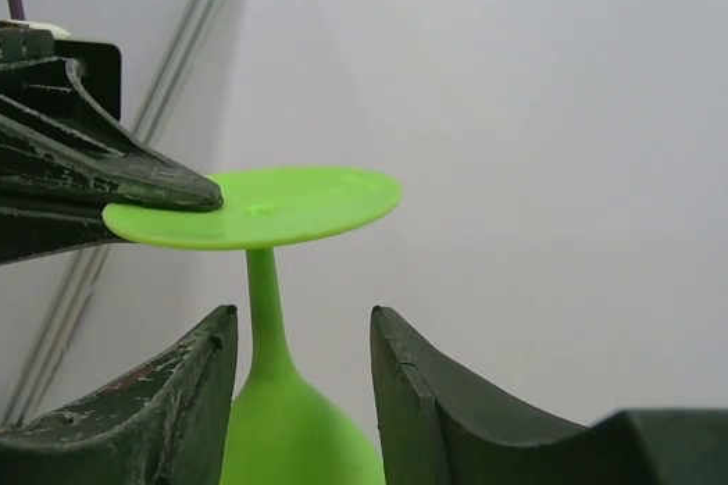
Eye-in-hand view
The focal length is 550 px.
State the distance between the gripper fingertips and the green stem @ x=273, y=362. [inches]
0.6 inches.
